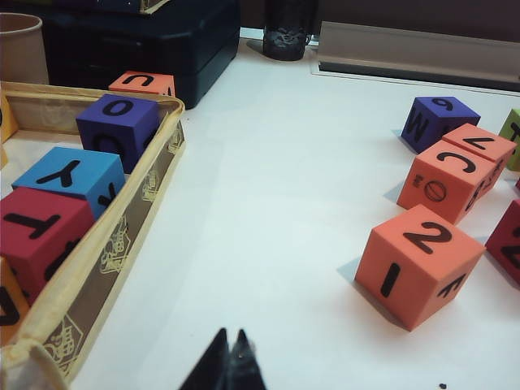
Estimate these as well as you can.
Operator: Where along the depth axis is the orange block near 419,259, counting from the camera (mm)?
Robot: 216 mm.
Operator: What distance is the dark case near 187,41 from the camera at (mm)?
Robot: 404 mm.
Operator: lateral delta fingertips to the orange block near 419,259
[mm]
Robot: Right 97 mm.
Operator: In the camera's picture, would you move the gripper up or down to point at the dark case?
Robot: Up.
Operator: What's the left-right separation from the fingertips to the dark case (mm)?
Robot: Left 81 mm.
